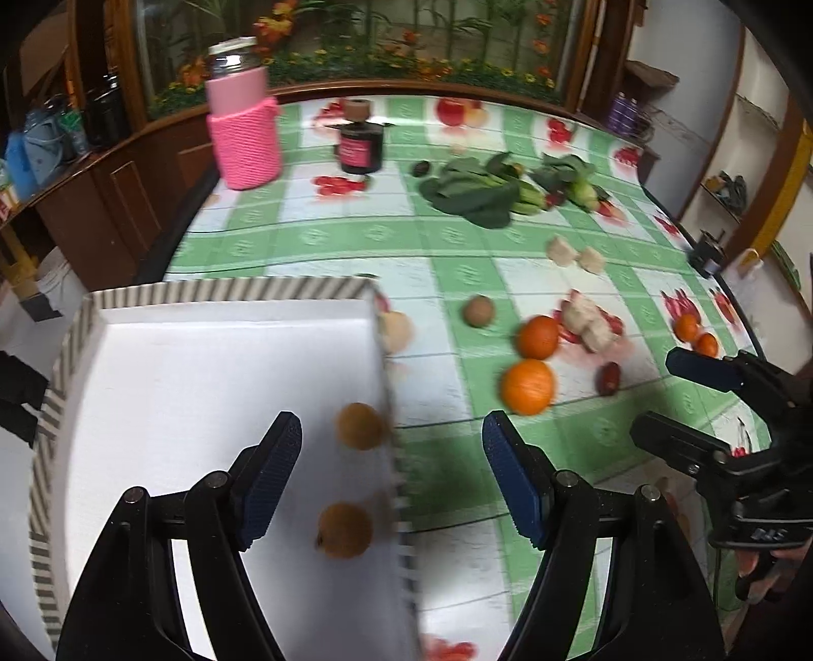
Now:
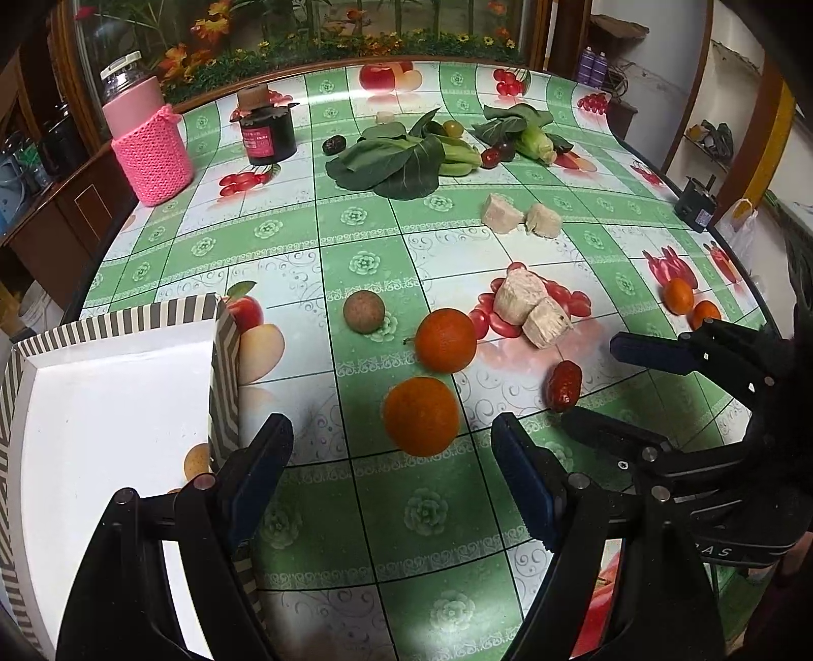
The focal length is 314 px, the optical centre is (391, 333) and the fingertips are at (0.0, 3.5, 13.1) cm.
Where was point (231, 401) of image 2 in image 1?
[384, 371]
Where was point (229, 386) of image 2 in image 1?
[382, 357]
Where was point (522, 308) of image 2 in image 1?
[584, 322]
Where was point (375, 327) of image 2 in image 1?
[484, 324]
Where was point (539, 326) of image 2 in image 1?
[597, 336]
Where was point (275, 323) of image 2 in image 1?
[402, 312]
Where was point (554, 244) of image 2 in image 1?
[598, 279]
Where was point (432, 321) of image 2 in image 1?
[536, 323]
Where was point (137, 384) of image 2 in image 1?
[261, 350]
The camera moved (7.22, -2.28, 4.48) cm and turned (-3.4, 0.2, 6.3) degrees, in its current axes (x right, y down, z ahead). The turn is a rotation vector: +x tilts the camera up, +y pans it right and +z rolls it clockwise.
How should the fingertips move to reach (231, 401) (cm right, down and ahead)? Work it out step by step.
Match in image 1: (384, 371)
Lens distortion: too large to triangulate
Depth by eye ≈ 13.7 cm
Right of the camera ≈ -7.8 cm
Down from the camera ≈ 3.4 cm
From the fingertips = (right, down, depth) - fingertips = (-7.8, 3.4, 13.7) - (0.0, 3.5, 13.1) = (-7.8, -0.1, 0.6) cm
Would the fingertips close on that exact spot? no
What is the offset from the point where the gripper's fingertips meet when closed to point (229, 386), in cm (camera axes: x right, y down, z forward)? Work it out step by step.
Match in image 1: (382, 357)
Lens distortion: too large to triangulate
Depth by eye ≈ 13.8 cm
Right of the camera ≈ -8.0 cm
Down from the camera ≈ 2.6 cm
From the fingertips = (right, down, depth) - fingertips = (-8.0, 2.6, 13.8) - (0.0, 3.5, 13.1) = (-8.0, -0.9, 0.7) cm
Would the fingertips close on that exact spot? no
